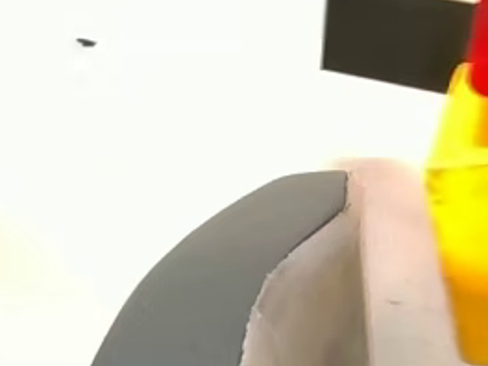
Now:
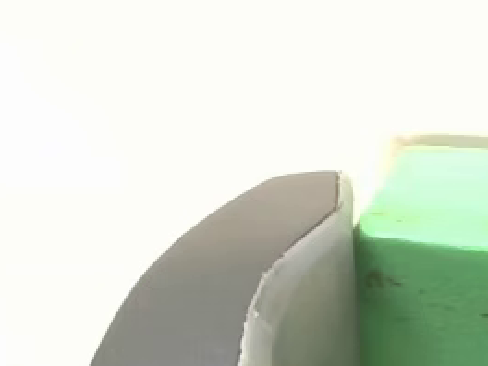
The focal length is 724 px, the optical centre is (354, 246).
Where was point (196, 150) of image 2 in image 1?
out of view
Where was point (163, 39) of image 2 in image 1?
out of view
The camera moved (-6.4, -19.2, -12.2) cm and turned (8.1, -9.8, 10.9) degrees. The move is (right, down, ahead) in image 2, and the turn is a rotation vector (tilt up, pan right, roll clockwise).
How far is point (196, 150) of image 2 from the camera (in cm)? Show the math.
In image 1: out of view, so can't triangulate
Estimated depth ~ 18.7 cm
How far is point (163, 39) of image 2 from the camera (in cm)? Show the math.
In image 1: out of view, so can't triangulate
Estimated depth ~ 17.3 cm
